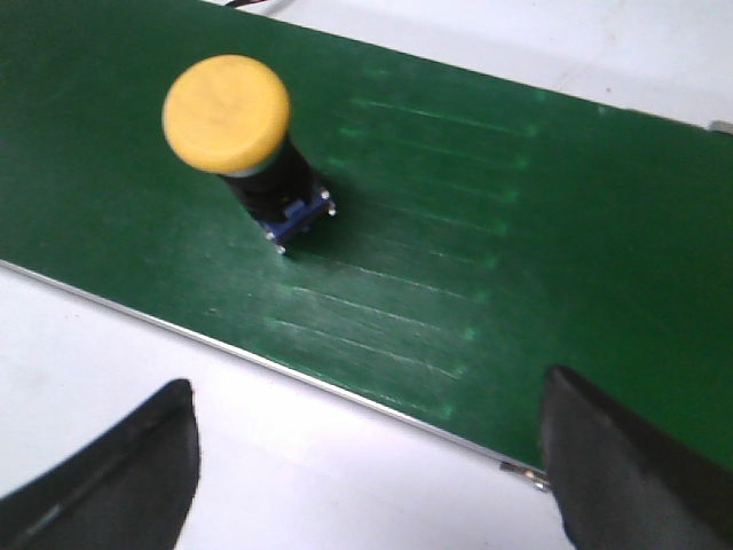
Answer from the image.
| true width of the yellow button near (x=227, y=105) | 3.5 centimetres |
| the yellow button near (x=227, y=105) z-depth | 15.4 centimetres |
